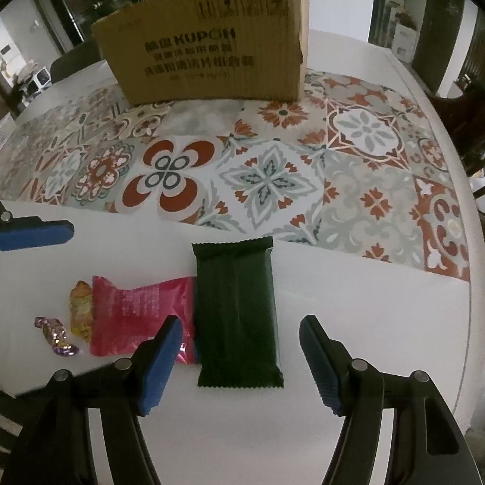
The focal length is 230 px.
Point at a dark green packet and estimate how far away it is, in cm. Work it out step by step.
Location: (236, 320)
Endpoints: (195, 315), (275, 311)
Span in pixels = √((275 − 195)² + (315 − 311)²) = 80 px
Physical span ≈ 4.9 cm
Distance = focal length × physical span ÷ span in pixels = 230 × 4.9 ÷ 80 = 14.1 cm
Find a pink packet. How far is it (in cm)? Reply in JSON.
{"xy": [128, 317], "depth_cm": 12.6}
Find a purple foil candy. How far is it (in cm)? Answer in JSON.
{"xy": [54, 332], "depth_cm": 13.6}
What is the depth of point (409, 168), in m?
0.166
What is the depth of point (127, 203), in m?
0.184
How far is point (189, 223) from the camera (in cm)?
16.9
